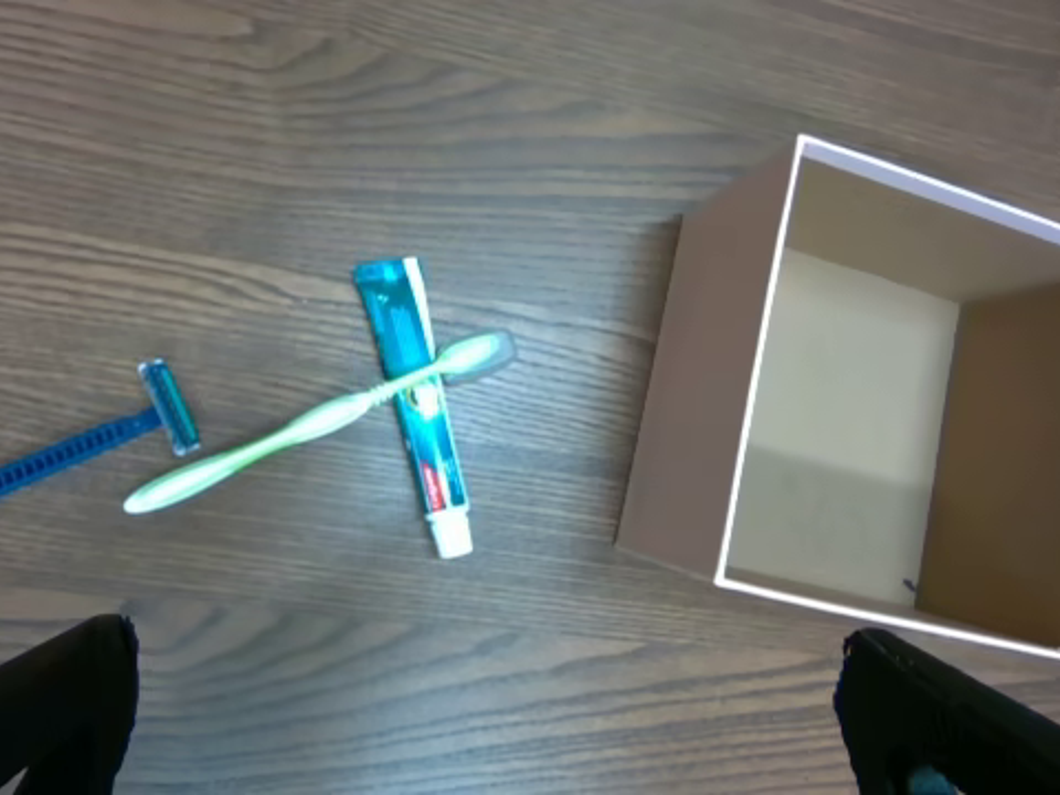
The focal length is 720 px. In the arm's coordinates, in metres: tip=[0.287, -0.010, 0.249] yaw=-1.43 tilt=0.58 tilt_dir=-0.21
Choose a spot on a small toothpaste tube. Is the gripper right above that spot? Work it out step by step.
Small toothpaste tube: at (389, 283)
Spot straight below the gripper: (374, 513)
Gap right in the image ≈ 0.005 m
Gap up in the image ≈ 0.110 m
Image right, in the arm's axes = (cos(yaw), sin(yaw)) = (cos(-1.43), sin(-1.43)) = (0.140, -0.990)
Image up, in the arm's axes = (-sin(yaw), cos(yaw)) = (0.990, 0.140)
Move = gap right × image right + gap up × image up = 0.005 × (0.140, -0.990) + 0.110 × (0.990, 0.140) = (0.110, 0.010) m
New position = tip + move = (0.287, -0.010) + (0.110, 0.010) = (0.397, 0.000) m
Length of the move = √(0.110² + 0.010²) = 0.110 m
Lined up (within 0.02 m)? 0.110 ≥ 0.02, so no
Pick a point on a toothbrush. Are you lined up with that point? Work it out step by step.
Toothbrush: at (482, 352)
Spot straight below the gripper: (374, 513)
Gap right in the image ≈ 0.048 m
Gap up in the image ≈ 0.077 m
Image right, in the arm's axes = (cos(yaw), sin(yaw)) = (cos(-1.43), sin(-1.43)) = (0.140, -0.990)
Image up, in the arm's axes = (-sin(yaw), cos(yaw)) = (0.990, 0.140)
Move = gap right × image right + gap up × image up = 0.048 × (0.140, -0.990) + 0.077 × (0.990, 0.140) = (0.083, -0.037) m
New position = tip + move = (0.287, -0.010) + (0.083, -0.037) = (0.370, -0.047) m
Length of the move = √(0.083² + (-0.037)²) = 0.091 m
Lined up (within 0.02 m)? 0.091 ≥ 0.02, so no
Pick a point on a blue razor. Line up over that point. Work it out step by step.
Blue razor: at (104, 438)
Spot straight below the gripper: (374, 513)
Gap right in the image ≈ -0.120 m
Gap up in the image ≈ 0.034 m
Image right, in the arm's axes = (cos(yaw), sin(yaw)) = (cos(-1.43), sin(-1.43)) = (0.140, -0.990)
Image up, in the arm's axes = (-sin(yaw), cos(yaw)) = (0.990, 0.140)
Move = gap right × image right + gap up × image up = -0.120 × (0.140, -0.990) + 0.034 × (0.990, 0.140) = (0.017, 0.124) m
New position = tip + move = (0.287, -0.010) + (0.017, 0.124) = (0.304, 0.114) m
Length of the move = √(0.017² + 0.124²) = 0.125 m
Lined up already (within 0.02 m)? 0.125 ≥ 0.02, so no
